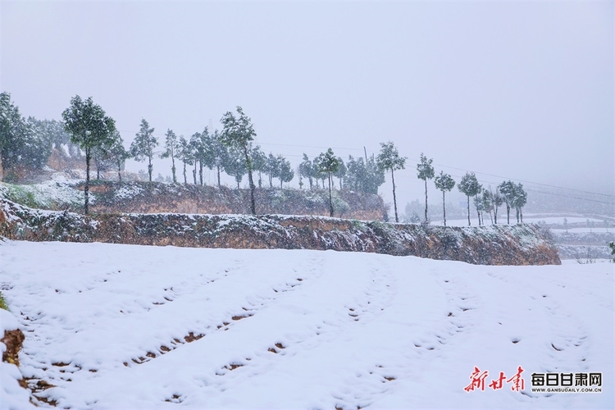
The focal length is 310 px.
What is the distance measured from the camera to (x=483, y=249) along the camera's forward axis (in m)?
42.6

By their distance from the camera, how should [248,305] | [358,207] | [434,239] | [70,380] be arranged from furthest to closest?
1. [358,207]
2. [434,239]
3. [248,305]
4. [70,380]

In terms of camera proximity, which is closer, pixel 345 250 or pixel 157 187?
pixel 345 250

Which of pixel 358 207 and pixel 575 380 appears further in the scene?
pixel 358 207

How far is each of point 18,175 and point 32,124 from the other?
11.7 m

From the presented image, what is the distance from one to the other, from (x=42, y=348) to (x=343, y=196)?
63.7m

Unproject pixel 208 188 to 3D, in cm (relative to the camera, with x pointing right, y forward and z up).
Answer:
(-1620, 5138, 276)

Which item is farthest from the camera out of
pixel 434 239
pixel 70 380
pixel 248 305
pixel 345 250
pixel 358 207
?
pixel 358 207

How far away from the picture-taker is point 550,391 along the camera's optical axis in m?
6.43

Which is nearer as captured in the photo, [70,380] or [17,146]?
[70,380]

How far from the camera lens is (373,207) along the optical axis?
242 ft

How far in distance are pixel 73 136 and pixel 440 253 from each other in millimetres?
40673

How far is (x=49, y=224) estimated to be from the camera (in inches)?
817

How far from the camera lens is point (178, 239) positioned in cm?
2622

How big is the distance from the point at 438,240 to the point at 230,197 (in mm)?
33401

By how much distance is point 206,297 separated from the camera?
1073cm

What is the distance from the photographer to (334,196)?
214ft

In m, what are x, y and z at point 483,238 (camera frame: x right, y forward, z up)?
(24.93, 44.41, -4.71)

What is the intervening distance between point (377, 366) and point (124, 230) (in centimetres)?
2331

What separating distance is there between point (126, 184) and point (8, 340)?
4377 centimetres

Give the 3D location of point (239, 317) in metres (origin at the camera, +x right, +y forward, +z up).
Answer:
(-2.09, 9.70, -3.49)

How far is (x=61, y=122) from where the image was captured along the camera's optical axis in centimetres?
7369

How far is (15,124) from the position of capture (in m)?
48.1
